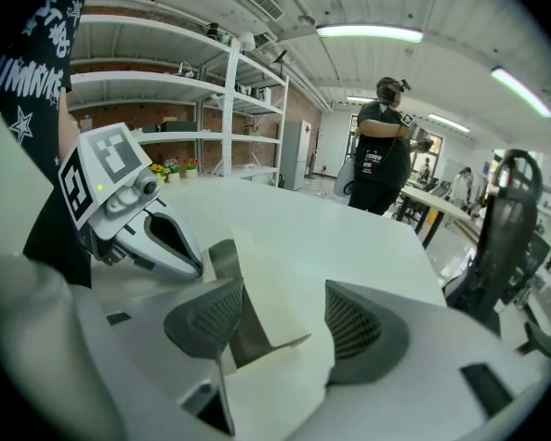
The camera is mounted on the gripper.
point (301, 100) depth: 3.09 meters
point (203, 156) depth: 1.68 meters
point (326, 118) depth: 4.15 meters
